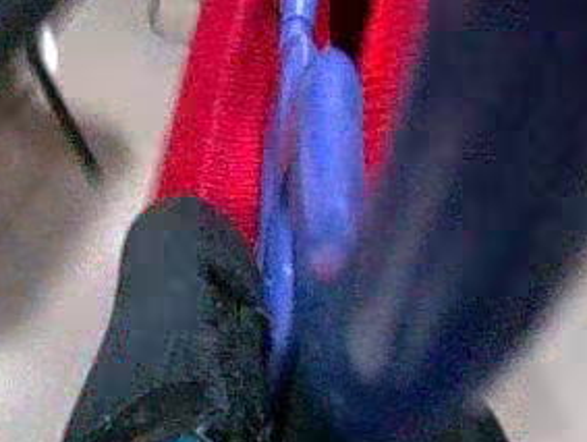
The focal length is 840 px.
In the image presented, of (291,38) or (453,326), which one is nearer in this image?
(453,326)

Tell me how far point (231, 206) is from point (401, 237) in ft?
0.124

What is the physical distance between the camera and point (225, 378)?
65 mm

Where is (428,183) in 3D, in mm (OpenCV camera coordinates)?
(10, -3, 66)

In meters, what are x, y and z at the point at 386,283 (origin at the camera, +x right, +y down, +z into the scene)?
(0.007, 0.005, 0.069)

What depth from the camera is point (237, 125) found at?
0.104 metres

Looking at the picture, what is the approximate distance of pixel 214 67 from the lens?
108mm

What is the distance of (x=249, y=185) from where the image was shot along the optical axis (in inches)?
4.04

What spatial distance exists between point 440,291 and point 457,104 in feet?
0.049

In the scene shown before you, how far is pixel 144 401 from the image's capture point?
0.062m

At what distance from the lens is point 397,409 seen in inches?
2.74

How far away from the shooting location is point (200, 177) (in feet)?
0.342

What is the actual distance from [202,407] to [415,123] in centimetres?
2.7

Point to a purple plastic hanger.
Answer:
(308,146)

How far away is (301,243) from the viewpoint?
7.5cm

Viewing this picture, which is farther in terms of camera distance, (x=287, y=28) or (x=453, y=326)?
(x=287, y=28)
